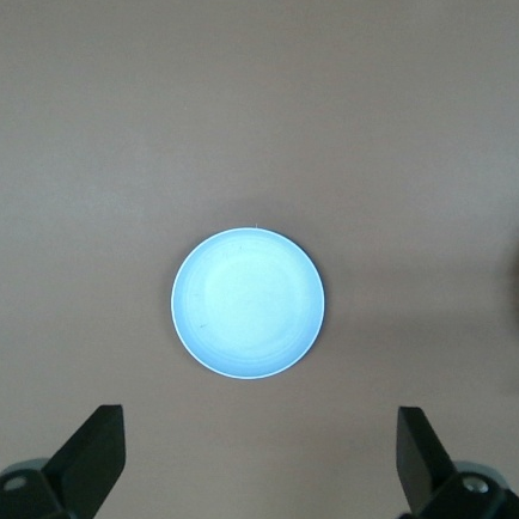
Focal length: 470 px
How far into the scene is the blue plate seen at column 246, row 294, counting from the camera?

~24 inches

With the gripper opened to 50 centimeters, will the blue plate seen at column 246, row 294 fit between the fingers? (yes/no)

yes

